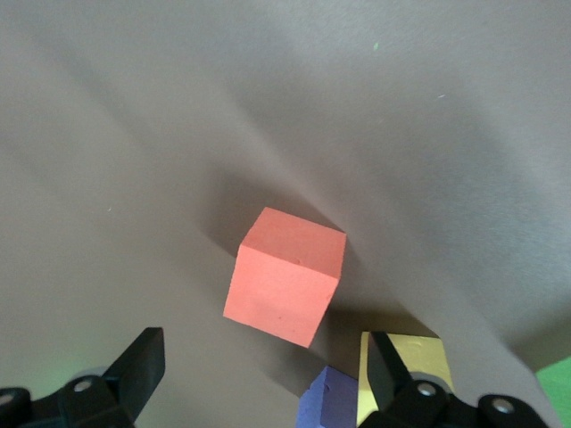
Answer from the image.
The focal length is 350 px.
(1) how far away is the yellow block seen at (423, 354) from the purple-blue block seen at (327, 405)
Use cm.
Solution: Roughly 8.6 cm in a straight line.
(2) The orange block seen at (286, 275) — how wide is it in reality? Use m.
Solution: I'd say 0.061 m.
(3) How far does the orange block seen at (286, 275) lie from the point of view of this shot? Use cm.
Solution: About 20.7 cm.
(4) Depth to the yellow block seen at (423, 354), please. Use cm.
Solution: Maybe 26.1 cm.
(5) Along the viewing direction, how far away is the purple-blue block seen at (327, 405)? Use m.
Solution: Estimated at 0.276 m.
